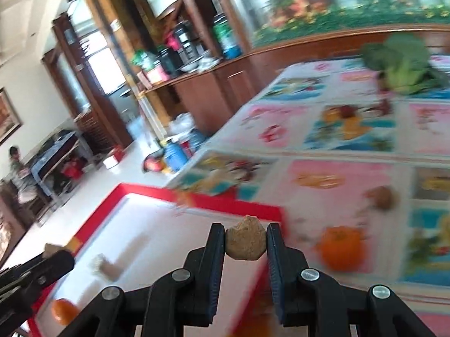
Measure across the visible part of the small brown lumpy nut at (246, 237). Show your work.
True size ~ 2.3 cm
Edge pixels: (246, 215), (246, 260)
Size in pixels = 260 - 215 = 45 px
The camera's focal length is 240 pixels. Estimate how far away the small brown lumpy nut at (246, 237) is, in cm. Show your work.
Depth = focal length * true size / size in pixels = 240 * 2.3 / 45 = 12.3 cm
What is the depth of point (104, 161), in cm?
286.5
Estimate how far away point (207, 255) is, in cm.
9.1
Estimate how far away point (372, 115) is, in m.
0.295
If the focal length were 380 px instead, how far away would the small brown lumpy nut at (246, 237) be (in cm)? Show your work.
Depth = focal length * true size / size in pixels = 380 * 2.3 / 45 = 19.4 cm
